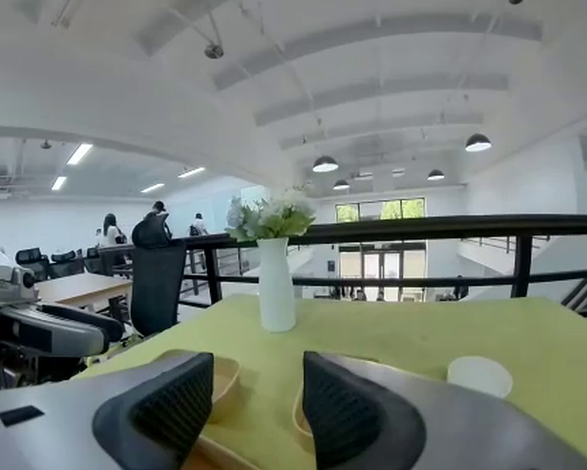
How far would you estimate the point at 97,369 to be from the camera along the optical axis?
25.8 cm

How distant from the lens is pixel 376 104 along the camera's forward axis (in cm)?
406.2

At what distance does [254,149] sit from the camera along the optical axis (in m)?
4.60

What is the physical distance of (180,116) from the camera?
2694 millimetres

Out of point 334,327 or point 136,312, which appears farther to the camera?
point 136,312

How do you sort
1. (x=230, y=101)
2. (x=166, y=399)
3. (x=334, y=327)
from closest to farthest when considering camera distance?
(x=166, y=399), (x=334, y=327), (x=230, y=101)

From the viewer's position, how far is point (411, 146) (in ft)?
17.77

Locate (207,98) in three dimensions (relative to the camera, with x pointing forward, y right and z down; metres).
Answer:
(3.208, -1.467, -2.539)

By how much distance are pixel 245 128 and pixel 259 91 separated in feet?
3.00

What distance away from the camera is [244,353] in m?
0.39

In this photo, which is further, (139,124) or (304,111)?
(304,111)

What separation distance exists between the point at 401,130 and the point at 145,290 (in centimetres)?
598.2

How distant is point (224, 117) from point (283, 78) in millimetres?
1356

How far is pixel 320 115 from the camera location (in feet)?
14.63

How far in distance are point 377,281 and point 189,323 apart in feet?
2.30

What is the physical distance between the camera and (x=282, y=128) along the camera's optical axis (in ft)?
15.73

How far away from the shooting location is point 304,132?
501.7cm

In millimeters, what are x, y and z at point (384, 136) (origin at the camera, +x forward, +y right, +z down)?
(5266, 2511, -2634)

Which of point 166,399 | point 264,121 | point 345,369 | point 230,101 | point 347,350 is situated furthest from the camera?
point 264,121

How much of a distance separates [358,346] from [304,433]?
260 millimetres

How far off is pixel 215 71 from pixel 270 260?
3.88 m

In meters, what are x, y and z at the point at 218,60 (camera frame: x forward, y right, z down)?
(2.616, -1.059, -2.816)

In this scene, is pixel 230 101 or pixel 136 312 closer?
pixel 136 312
